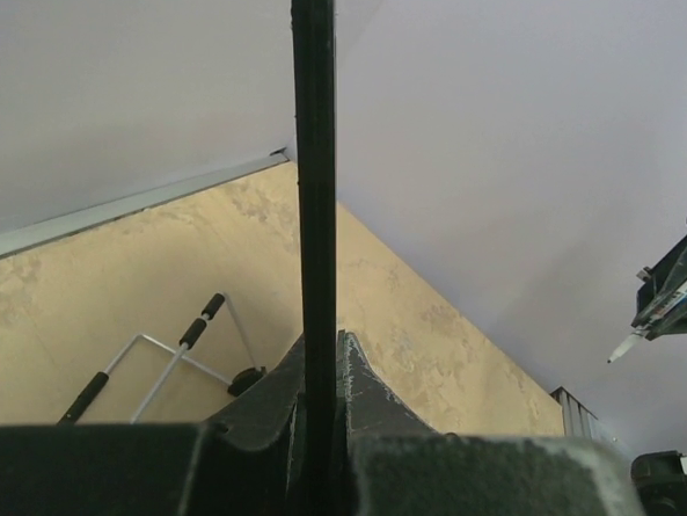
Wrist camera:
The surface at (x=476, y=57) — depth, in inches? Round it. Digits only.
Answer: 29
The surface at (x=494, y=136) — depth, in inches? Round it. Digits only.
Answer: 30
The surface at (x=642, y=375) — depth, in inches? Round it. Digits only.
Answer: 32
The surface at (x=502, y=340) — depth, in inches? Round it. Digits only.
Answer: 35
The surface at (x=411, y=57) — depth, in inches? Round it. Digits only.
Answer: 31
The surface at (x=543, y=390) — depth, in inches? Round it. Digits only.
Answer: 34
